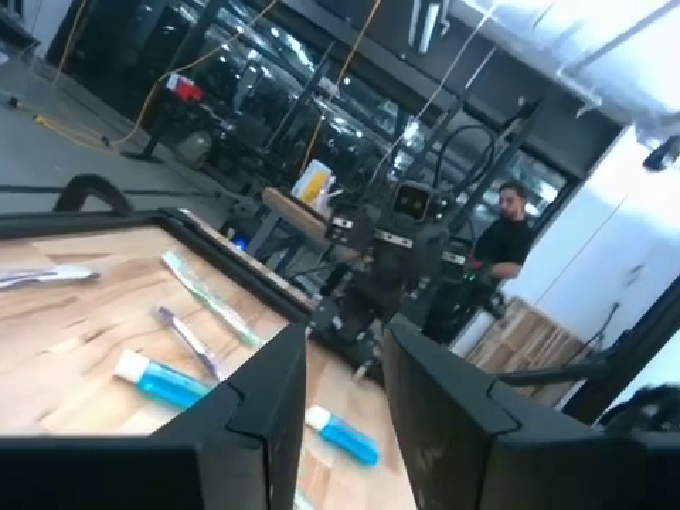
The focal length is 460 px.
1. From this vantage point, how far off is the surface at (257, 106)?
4.59 m.
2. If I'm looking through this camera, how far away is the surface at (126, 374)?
0.37 m.
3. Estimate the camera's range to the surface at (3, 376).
0.30 m.
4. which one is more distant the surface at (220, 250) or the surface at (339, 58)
The surface at (339, 58).
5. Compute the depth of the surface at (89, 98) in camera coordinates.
4.71 m.
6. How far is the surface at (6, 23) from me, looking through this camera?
4.21 m.
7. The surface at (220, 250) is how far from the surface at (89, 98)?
4.91 m.
